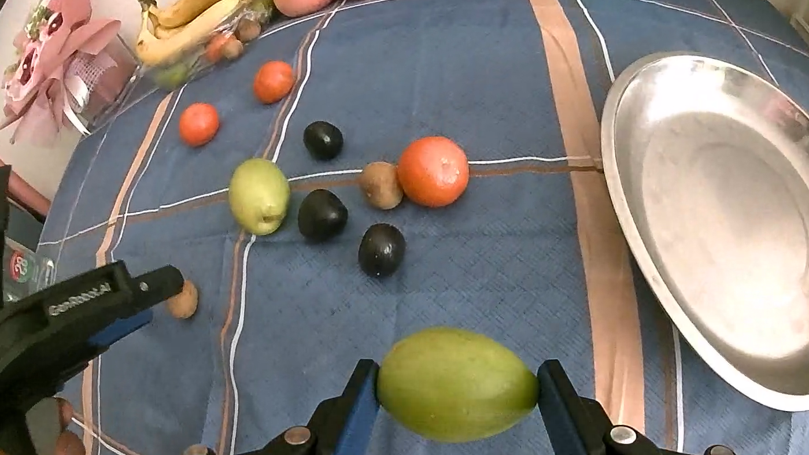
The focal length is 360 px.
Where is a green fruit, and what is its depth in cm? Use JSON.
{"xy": [449, 384], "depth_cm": 10.0}
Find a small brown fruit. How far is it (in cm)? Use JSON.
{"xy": [378, 180], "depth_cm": 17.5}
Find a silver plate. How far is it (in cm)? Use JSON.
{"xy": [741, 211], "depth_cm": 16.3}
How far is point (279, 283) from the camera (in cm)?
18.2
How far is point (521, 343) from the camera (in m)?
0.158
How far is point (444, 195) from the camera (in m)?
0.169
